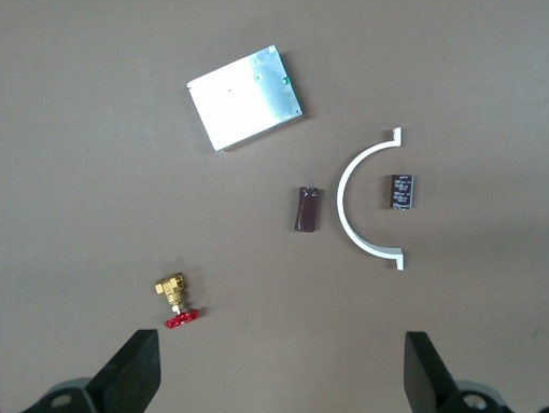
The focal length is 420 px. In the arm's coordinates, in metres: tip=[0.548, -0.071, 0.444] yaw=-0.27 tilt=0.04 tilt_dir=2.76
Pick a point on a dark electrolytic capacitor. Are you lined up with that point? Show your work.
Dark electrolytic capacitor: at (306, 221)
Going straight down, the gripper lands at: (314, 214)
Gap right in the image ≈ -0.012 m
Gap up in the image ≈ -0.009 m
Image right, in the arm's axes = (cos(yaw), sin(yaw)) = (cos(-0.27), sin(-0.27)) = (0.964, -0.267)
Image up, in the arm's axes = (-sin(yaw), cos(yaw)) = (0.267, 0.964)
Move = gap right * image right + gap up * image up = -0.012 * (0.964, -0.267) + (-0.009) * (0.267, 0.964) = (-0.014, -0.005) m
New position = tip + move = (0.548, -0.071) + (-0.014, -0.005) = (0.534, -0.076) m
Length of the move = sqrt((-0.014)^2 + (-0.005)^2) = 0.015 m
Lined up (within 0.02 m)? 0.015 < 0.02, so yes
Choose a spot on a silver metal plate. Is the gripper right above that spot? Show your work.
Silver metal plate: at (243, 99)
Going straight down, the gripper lands at: (314, 214)
Gap right in the image ≈ -0.092 m
Gap up in the image ≈ 0.161 m
Image right, in the arm's axes = (cos(yaw), sin(yaw)) = (cos(-0.27), sin(-0.27)) = (0.964, -0.267)
Image up, in the arm's axes = (-sin(yaw), cos(yaw)) = (0.267, 0.964)
Move = gap right * image right + gap up * image up = -0.092 * (0.964, -0.267) + 0.161 * (0.267, 0.964) = (-0.046, 0.180) m
New position = tip + move = (0.548, -0.071) + (-0.046, 0.180) = (0.502, 0.109) m
Length of the move = sqrt((-0.046)^2 + 0.180^2) = 0.186 m
Lined up (within 0.02 m)? 0.186 >= 0.02, so no
